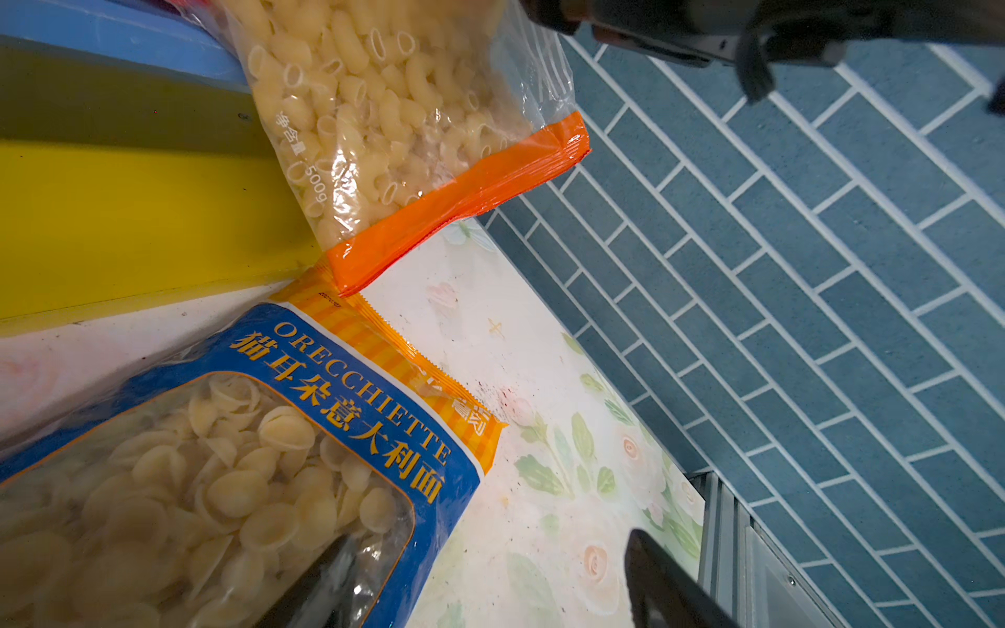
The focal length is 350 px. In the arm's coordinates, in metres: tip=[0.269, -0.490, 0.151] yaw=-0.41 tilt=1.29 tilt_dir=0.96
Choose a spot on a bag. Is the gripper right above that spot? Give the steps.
Bag: at (298, 437)
Going straight down, the gripper lands at: (329, 624)
Offset right in the picture: about -0.046 m
Offset up in the picture: about 0.058 m
Picture right, in the arm's axes = (cos(yaw), sin(yaw)) = (cos(-0.41), sin(-0.41)) = (0.917, -0.399)
Picture up, in the arm's axes = (-sin(yaw), cos(yaw)) = (0.399, 0.917)
Move = offset right * picture right + offset up * picture up = -0.046 * (0.917, -0.399) + 0.058 * (0.399, 0.917) = (-0.019, 0.072) m
Target = tip + move = (0.269, -0.490) + (-0.019, 0.072) = (0.250, -0.418) m
Length of the move = sqrt((-0.019)^2 + 0.072^2) = 0.074 m
Lined up (within 0.02 m)? 0.074 >= 0.02, so no
